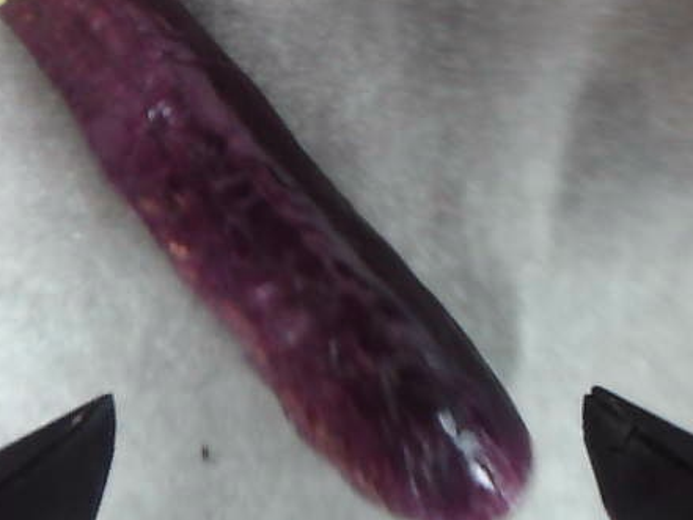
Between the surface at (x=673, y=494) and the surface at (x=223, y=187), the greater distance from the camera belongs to the surface at (x=223, y=187).
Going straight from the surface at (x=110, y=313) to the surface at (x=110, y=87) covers 2.6 inches.
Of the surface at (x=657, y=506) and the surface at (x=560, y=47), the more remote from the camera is the surface at (x=560, y=47).
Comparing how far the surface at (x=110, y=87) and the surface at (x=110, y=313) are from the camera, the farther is the surface at (x=110, y=313).
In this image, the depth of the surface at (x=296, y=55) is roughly 6.4 inches.
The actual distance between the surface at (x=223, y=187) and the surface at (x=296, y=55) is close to 1.7 inches.
